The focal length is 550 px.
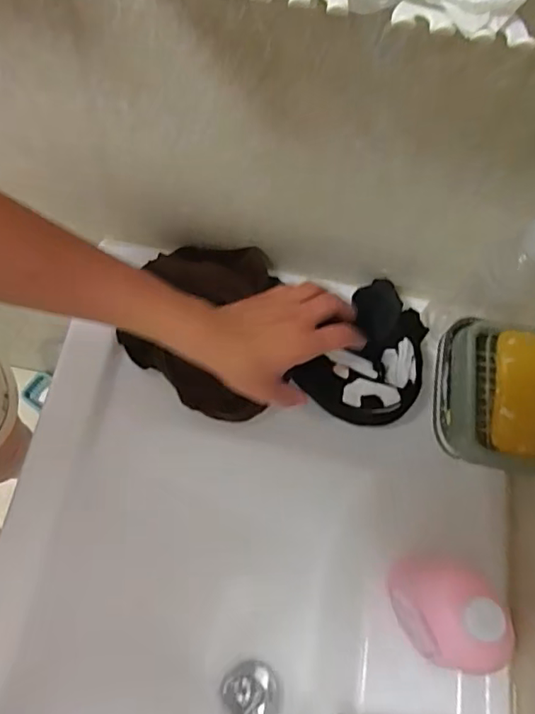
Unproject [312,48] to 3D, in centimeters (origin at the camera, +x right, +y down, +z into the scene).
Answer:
(2.8, -20.8, 34.8)

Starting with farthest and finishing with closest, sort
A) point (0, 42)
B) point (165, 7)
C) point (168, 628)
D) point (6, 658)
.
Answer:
point (168, 628)
point (6, 658)
point (0, 42)
point (165, 7)

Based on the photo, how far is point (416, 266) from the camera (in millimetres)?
587

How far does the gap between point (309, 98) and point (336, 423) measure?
1.141 ft

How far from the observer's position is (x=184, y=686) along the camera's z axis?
0.642m

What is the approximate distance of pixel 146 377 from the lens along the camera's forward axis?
23.81 inches

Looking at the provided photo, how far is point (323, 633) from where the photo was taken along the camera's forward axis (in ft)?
2.127

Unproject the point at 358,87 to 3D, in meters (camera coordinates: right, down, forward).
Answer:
(0.063, -0.195, 0.378)

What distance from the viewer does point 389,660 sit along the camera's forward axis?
637 mm

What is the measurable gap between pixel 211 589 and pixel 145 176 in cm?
46.3

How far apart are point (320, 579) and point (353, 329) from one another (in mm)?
306

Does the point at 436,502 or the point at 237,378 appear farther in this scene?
the point at 436,502

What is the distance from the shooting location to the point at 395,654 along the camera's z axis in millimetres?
636

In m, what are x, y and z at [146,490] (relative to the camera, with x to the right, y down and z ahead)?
(-0.143, 0.146, 0.635)

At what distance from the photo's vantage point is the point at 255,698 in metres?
0.663

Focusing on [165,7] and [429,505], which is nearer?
[165,7]

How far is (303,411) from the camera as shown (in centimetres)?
61.8

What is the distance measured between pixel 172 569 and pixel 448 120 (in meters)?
0.542

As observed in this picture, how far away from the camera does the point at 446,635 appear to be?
48.0 centimetres

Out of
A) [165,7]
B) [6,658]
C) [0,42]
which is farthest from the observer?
[6,658]

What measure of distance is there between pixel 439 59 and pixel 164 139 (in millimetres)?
221

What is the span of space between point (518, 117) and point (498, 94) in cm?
2.6

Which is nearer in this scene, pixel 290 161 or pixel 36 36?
pixel 36 36
